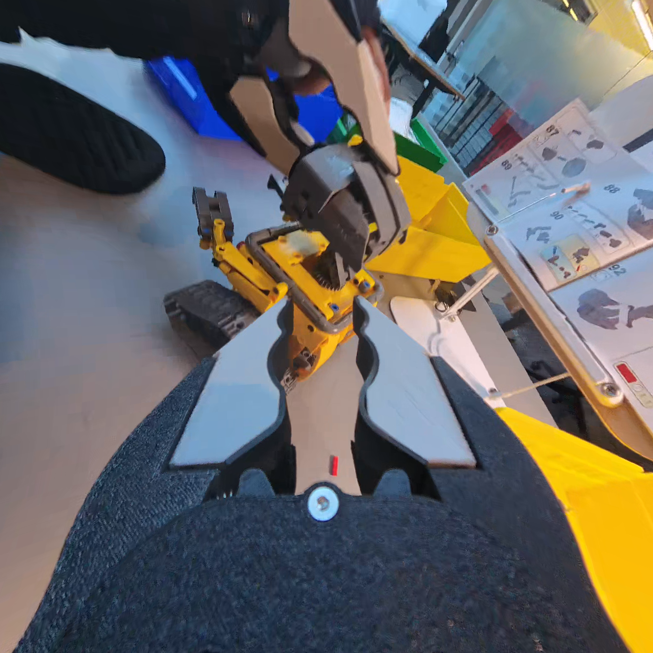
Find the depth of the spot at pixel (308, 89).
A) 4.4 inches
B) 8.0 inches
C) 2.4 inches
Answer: B
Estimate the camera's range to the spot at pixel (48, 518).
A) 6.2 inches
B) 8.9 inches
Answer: A
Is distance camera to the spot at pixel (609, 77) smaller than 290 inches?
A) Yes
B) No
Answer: A
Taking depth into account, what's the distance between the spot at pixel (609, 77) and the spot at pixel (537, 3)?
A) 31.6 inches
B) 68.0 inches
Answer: B
